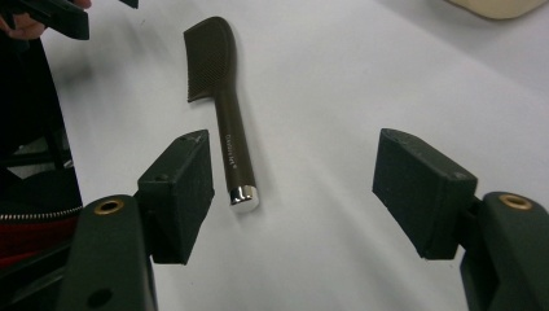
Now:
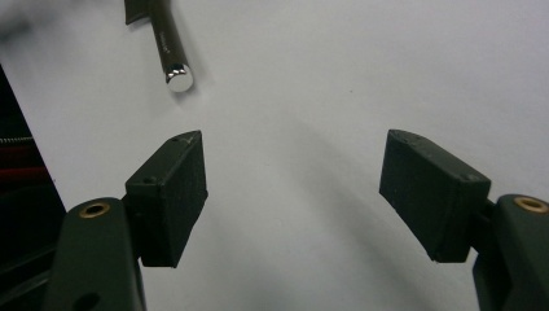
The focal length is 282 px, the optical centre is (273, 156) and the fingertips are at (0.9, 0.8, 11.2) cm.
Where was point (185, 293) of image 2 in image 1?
out of view
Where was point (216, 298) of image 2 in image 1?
out of view
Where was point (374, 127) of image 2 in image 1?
out of view
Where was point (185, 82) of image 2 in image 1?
[251, 205]
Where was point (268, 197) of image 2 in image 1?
out of view
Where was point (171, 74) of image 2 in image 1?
[237, 199]
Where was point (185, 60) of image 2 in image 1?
[253, 180]
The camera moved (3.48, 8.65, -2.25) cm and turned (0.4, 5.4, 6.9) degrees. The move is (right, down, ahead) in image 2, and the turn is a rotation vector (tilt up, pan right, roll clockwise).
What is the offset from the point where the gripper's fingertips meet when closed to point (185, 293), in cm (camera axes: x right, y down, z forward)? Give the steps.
Match in image 1: out of view, so can't triangulate
Depth by eye ≈ 14.4 cm
Right of the camera = (x - centre x) · depth / focal length = (185 - 273) · 14.4 / 282 = -4.5 cm
Down from the camera = (y - centre y) · depth / focal length = (293 - 156) · 14.4 / 282 = 7.0 cm
Offset = (right, down, depth) - fingertips = (-4.5, 7.0, 14.4) - (0.9, 0.8, 11.2) = (-5.4, 6.2, 3.2) cm
Would the fingertips close on that exact spot? no
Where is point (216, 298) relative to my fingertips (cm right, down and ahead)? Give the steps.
Match in image 1: out of view, so can't triangulate
Depth by eye ≈ 13.8 cm
Right of the camera = (x - centre x) · depth / focal length = (216 - 273) · 13.8 / 282 = -2.8 cm
Down from the camera = (y - centre y) · depth / focal length = (298 - 156) · 13.8 / 282 = 6.9 cm
Offset = (right, down, depth) - fingertips = (-2.8, 6.9, 13.8) - (0.9, 0.8, 11.2) = (-3.7, 6.1, 2.6) cm
Would the fingertips close on that exact spot? no
